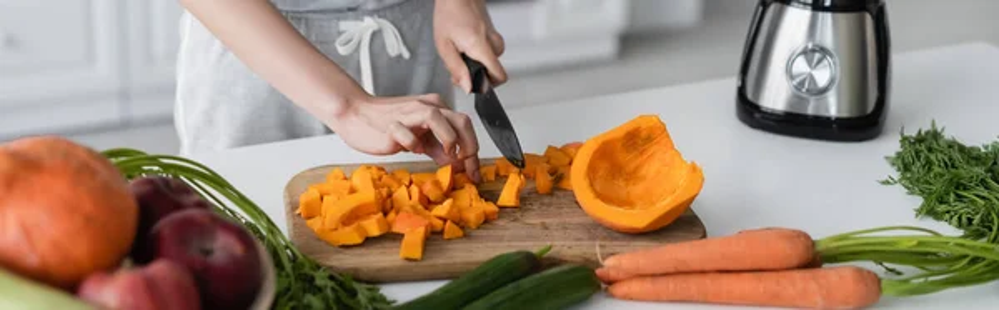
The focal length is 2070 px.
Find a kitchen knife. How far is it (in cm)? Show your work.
Position in the image: (493, 114)
Endpoints: (463, 54), (521, 169)
Size in the image = sqrt((521 - 463)^2 + (169 - 54)^2) = 129 px
True size: about 12.5 cm
Distance = focal length * true size / size in the image = 2070 * 12.5 / 129 = 200.6 cm
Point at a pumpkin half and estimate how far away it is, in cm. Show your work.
Position in the image: (635, 177)
Endpoints: (571, 172), (703, 182)
Size in the image = sqrt((703 - 571)^2 + (182 - 172)^2) = 132 px
True size: about 12.4 cm
Distance = focal length * true size / size in the image = 2070 * 12.4 / 132 = 194.5 cm
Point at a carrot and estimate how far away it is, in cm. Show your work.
Position in the image: (716, 255)
Endpoints: (596, 270), (813, 245)
Size in the image = sqrt((813 - 596)^2 + (270 - 245)^2) = 218 px
True size: about 18.9 cm
Distance = focal length * true size / size in the image = 2070 * 18.9 / 218 = 179.5 cm
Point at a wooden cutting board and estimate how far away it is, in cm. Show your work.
Position in the image: (478, 242)
Endpoints: (292, 235), (705, 232)
Size in the image = sqrt((705 - 292)^2 + (235 - 232)^2) = 413 px
True size: about 37.0 cm
Distance = focal length * true size / size in the image = 2070 * 37.0 / 413 = 185.4 cm
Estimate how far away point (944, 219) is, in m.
1.96
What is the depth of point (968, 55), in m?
2.48
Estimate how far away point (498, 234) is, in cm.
186.3
